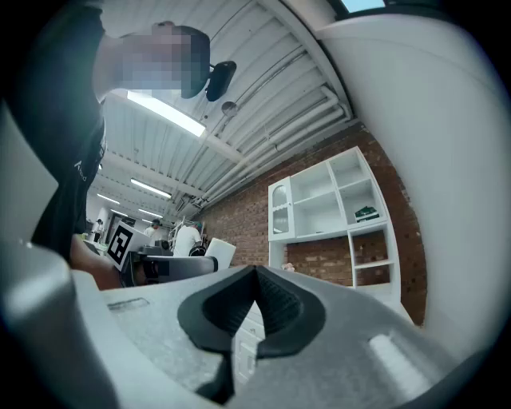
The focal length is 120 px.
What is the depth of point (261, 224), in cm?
185.6
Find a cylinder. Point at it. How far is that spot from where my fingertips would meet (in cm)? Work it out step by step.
Where the fingertips would meet: pixel (248, 259), depth ~ 10.7 cm
Cylinder: pixel (221, 255), depth ~ 16.0 cm
Forward = object depth - fingertip depth = 16.0 - 10.7 = 5.3 cm
Right of the fingertips ~ -4.2 cm
Down from the fingertips ~ 2.1 cm
Distance = sqrt(forward**2 + right**2 + down**2) = sqrt(5.3**2 + (-4.2)**2 + 2.1**2) = 7.1 cm
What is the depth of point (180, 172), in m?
2.92
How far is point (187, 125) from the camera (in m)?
1.32
